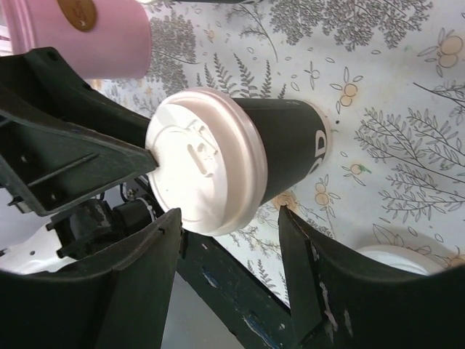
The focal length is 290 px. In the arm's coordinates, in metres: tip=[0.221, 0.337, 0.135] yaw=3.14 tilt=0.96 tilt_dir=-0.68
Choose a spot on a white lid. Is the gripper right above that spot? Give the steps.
White lid: pixel (402, 258)
Spot straight below the gripper: (230, 214)
Error right in the picture: about 0.058 m
Error up in the picture: about -0.044 m
Picture right, in the arm's axes = (cos(yaw), sin(yaw)) = (cos(3.14), sin(3.14)) = (-1.000, 0.002)
Picture up, in the arm's axes = (-sin(yaw), cos(yaw)) = (-0.002, -1.000)
Move = error right * picture right + error up * picture up = 0.058 * (-1.000, 0.002) + (-0.044) * (-0.002, -1.000) = (-0.058, 0.044) m
Goal = tip + move = (0.221, 0.337) + (-0.058, 0.044) = (0.163, 0.381) m
Distance to move = sqrt((-0.058)^2 + 0.044^2) = 0.073 m
Lined up (within 0.02 m)? 0.073 >= 0.02, so no
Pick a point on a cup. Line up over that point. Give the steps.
Cup: pixel (228, 154)
Spot straight below the gripper: (230, 214)
Error right in the picture: about 0.000 m
Error up in the picture: about 0.032 m
Picture right, in the arm's axes = (cos(yaw), sin(yaw)) = (cos(3.14), sin(3.14)) = (-1.000, 0.002)
Picture up, in the arm's axes = (-sin(yaw), cos(yaw)) = (-0.002, -1.000)
Move = error right * picture right + error up * picture up = 0.000 * (-1.000, 0.002) + 0.032 * (-0.002, -1.000) = (0.000, -0.032) m
Goal = tip + move = (0.221, 0.337) + (0.000, -0.032) = (0.221, 0.305) m
Distance to move = sqrt(0.000^2 + (-0.032)^2) = 0.032 m
Lined up already (within 0.02 m)? 0.032 >= 0.02, so no
